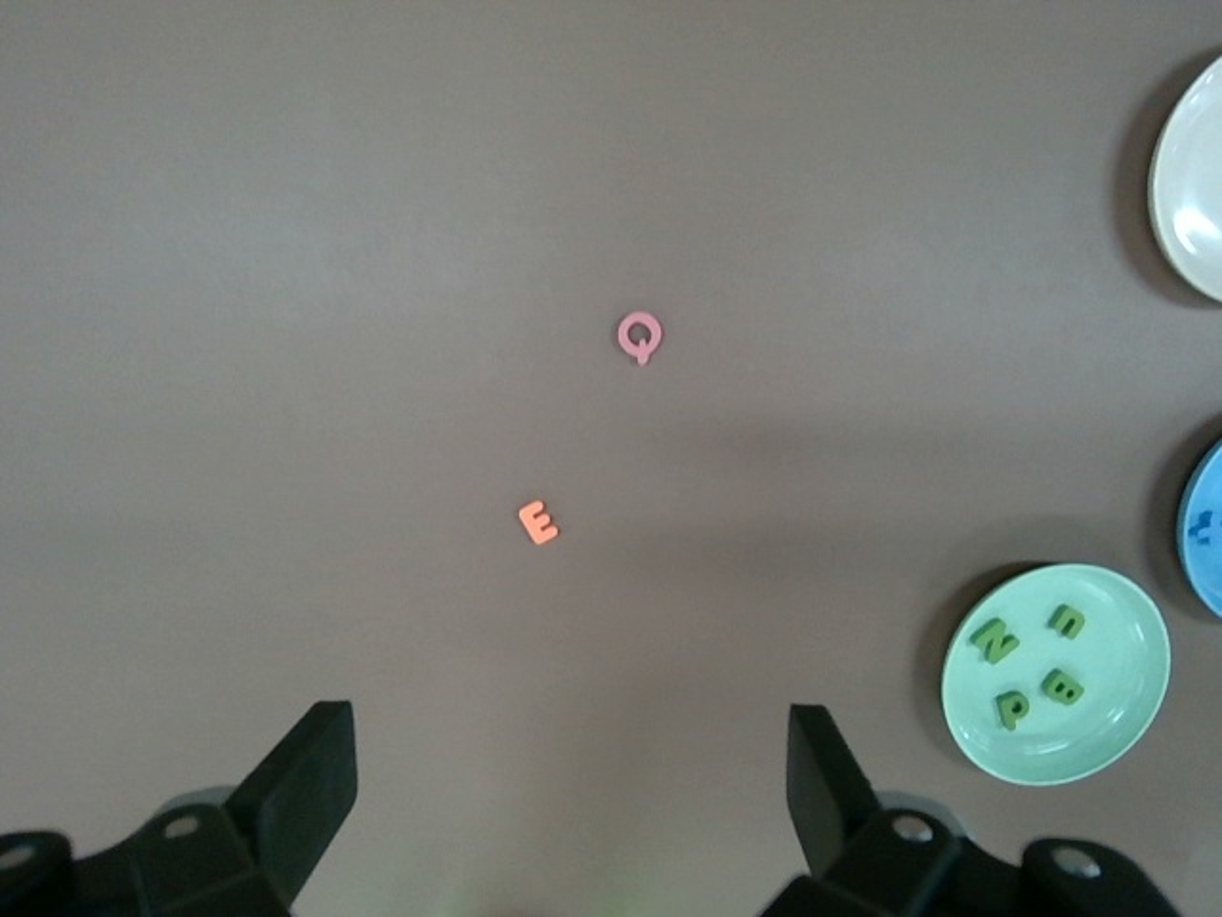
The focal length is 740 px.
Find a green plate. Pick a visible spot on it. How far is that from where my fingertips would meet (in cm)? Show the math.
Where the fingertips would meet: pixel (570, 746), depth ≈ 16.4 cm
Green plate: pixel (1117, 640), depth ≈ 63.8 cm
Ahead = object depth − fingertip depth = 63.8 − 16.4 = 47.4 cm
Right of the fingertips ≈ 44.6 cm
Down from the fingertips ≈ 9.0 cm
Distance = √(ahead² + right² + down²) = √(47.4² + 44.6² + 9.0²) = 65.7 cm
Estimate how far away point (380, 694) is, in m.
0.613
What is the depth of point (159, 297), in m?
0.544
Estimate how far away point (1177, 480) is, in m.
0.623
